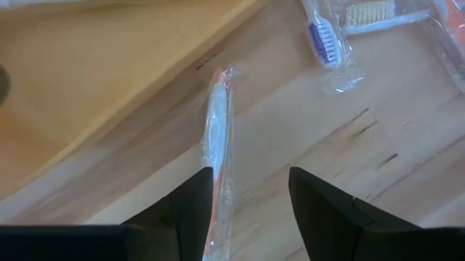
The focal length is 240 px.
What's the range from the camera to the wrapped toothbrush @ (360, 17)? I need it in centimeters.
Depth: 14.3 cm.
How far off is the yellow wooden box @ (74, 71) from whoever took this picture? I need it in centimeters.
It's roughly 14.5 cm from the lens.
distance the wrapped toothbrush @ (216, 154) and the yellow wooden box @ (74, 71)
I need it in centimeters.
It's about 10.3 cm.
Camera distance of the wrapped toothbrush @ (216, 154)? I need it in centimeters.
Roughly 15.1 cm from the viewpoint.
